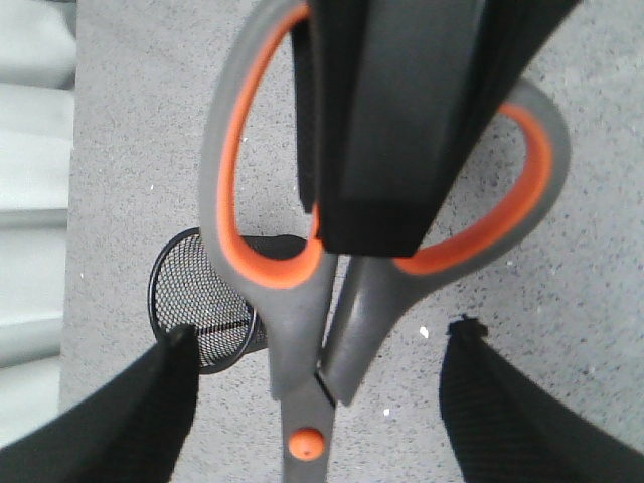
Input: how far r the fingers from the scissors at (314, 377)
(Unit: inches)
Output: 0.5
